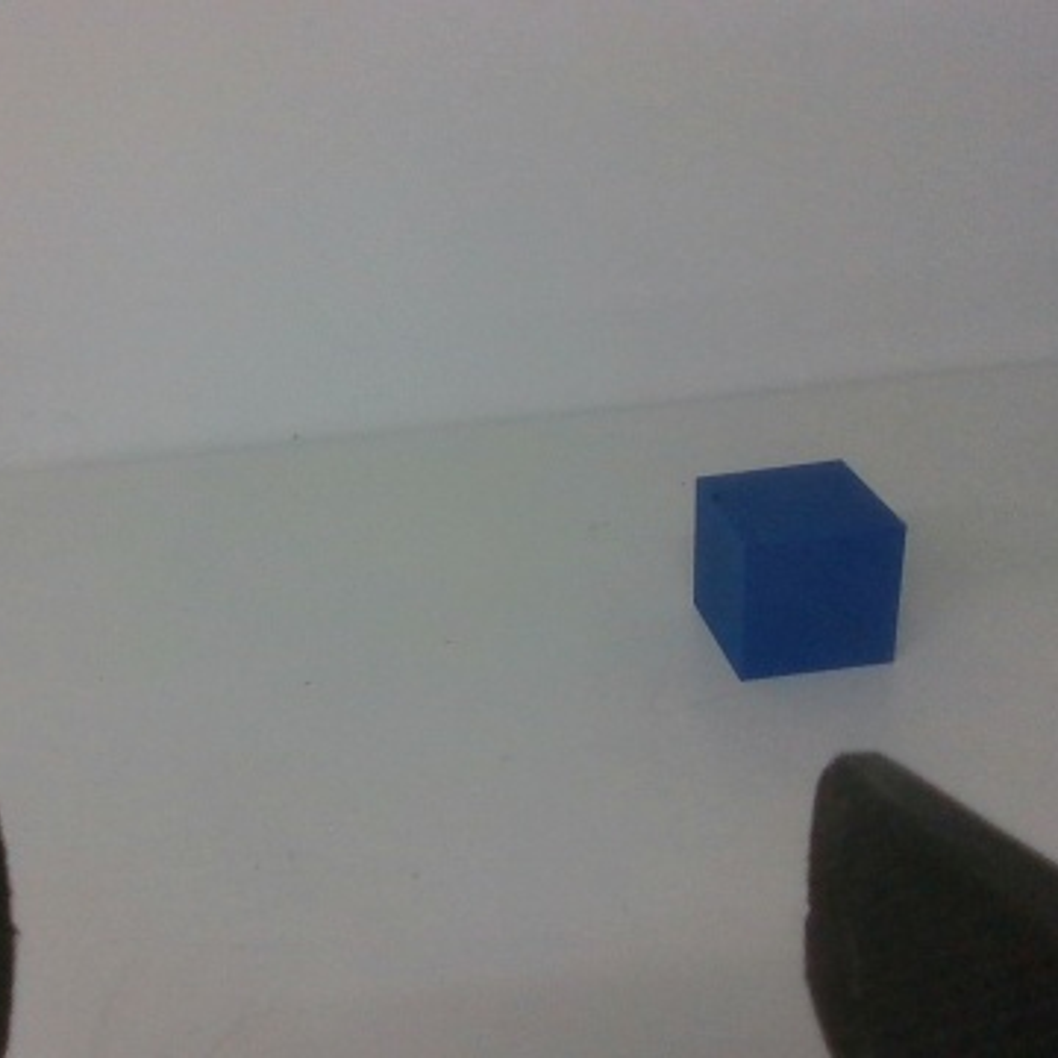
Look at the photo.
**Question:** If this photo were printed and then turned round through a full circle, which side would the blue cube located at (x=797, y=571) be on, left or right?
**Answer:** right

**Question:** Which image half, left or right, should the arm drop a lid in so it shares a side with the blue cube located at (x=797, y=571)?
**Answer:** right

